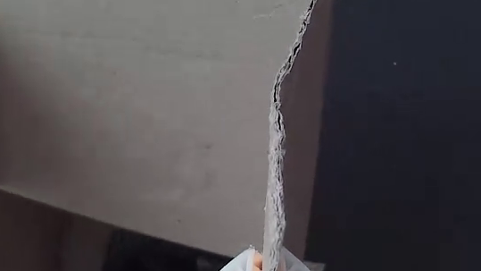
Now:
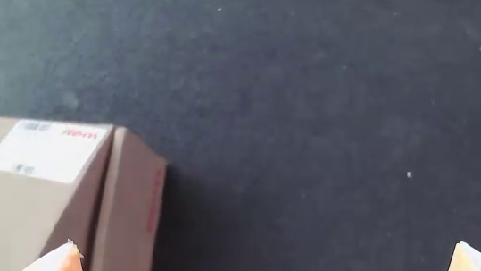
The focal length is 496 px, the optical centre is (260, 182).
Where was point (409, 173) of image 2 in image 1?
out of view
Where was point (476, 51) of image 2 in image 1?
out of view
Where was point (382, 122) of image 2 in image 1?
out of view
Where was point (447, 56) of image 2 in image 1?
out of view
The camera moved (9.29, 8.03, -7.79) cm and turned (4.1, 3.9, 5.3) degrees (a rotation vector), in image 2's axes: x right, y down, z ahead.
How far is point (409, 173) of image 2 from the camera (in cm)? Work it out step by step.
Match in image 1: out of view, so can't triangulate
Depth ≈ 33.5 cm
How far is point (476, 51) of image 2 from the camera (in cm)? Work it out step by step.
Match in image 1: out of view, so can't triangulate
Depth ≈ 34.9 cm
